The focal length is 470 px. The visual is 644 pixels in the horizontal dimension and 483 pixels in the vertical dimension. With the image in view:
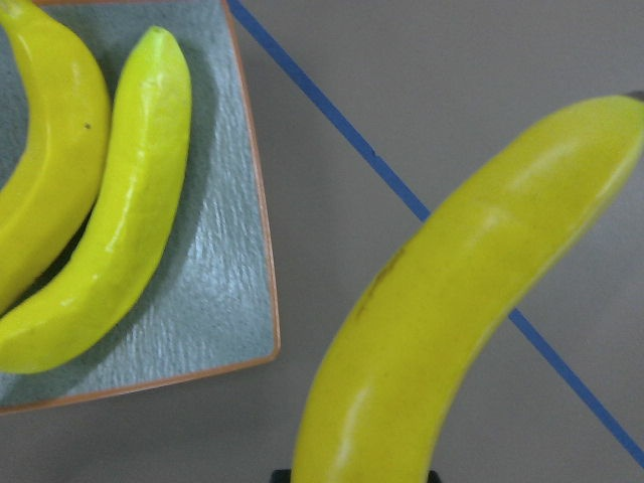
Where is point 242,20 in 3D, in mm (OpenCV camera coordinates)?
(-56, -156, 326)

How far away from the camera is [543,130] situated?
13.8 cm

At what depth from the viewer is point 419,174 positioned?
35.4cm

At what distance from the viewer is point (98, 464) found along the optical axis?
0.309 meters

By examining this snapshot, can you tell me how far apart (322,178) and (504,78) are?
16.8 cm

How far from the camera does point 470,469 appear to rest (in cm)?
36.4

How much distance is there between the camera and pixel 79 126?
0.804ft

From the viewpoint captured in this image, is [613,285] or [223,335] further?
[613,285]

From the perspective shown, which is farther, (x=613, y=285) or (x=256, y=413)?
(x=613, y=285)

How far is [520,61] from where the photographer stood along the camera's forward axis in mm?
370

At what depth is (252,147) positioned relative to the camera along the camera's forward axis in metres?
0.269

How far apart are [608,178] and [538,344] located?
0.935 ft

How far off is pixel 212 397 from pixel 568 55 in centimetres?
38.3

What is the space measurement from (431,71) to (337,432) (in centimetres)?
30.1

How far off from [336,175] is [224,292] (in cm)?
12.4

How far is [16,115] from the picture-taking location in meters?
0.256

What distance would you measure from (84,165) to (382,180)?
0.653 ft

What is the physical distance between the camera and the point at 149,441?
316 millimetres

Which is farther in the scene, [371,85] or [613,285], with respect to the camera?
[613,285]

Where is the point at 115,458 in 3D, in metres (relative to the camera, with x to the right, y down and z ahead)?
(-0.138, 0.144, 0.311)

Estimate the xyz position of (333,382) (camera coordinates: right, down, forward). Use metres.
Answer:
(0.003, 0.040, 0.134)

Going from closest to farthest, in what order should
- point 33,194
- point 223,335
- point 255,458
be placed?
1. point 33,194
2. point 223,335
3. point 255,458

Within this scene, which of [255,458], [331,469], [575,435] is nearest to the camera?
[331,469]
